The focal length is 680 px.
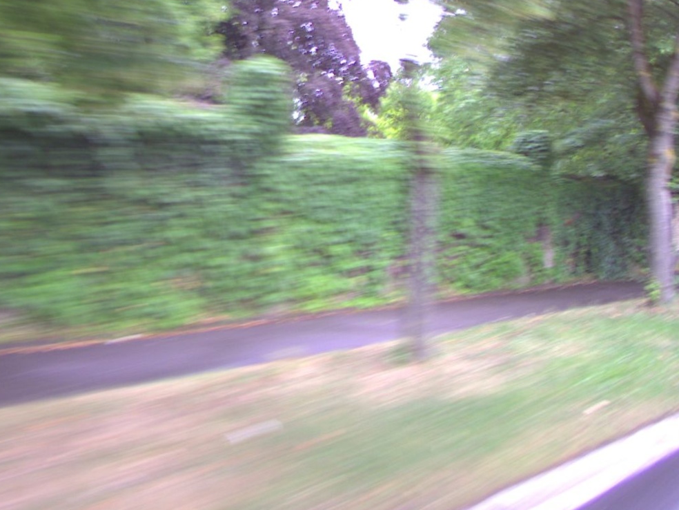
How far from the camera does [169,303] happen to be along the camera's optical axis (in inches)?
313

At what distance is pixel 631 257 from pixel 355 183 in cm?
1212

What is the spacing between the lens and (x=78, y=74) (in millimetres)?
4947

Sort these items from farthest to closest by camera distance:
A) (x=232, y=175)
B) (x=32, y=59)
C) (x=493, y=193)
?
1. (x=493, y=193)
2. (x=232, y=175)
3. (x=32, y=59)

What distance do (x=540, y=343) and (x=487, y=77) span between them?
6.66 m

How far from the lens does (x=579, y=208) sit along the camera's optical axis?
704 inches

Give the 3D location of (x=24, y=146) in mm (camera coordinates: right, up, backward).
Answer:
(-3225, 1068, -6583)

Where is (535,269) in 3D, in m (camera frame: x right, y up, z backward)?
(4.19, -0.28, -16.11)

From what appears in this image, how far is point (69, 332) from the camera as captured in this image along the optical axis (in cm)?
686

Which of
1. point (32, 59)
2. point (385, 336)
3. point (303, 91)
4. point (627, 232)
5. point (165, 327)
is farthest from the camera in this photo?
point (303, 91)

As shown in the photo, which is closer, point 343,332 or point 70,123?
point 70,123

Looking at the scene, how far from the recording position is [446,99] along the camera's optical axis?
34.4 metres

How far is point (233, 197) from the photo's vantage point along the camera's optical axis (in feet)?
29.3

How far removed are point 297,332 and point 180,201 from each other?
2.08 m

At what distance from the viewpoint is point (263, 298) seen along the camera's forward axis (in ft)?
30.0

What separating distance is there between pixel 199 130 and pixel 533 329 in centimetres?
475

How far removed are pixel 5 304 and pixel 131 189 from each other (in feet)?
6.42

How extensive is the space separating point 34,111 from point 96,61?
77.2 inches

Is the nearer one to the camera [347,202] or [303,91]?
[347,202]

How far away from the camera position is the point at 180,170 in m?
8.22

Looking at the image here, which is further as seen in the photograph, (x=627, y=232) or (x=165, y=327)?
(x=627, y=232)

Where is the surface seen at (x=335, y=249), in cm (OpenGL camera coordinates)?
(-9, 9, -1053)

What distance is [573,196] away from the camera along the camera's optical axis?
17.4m
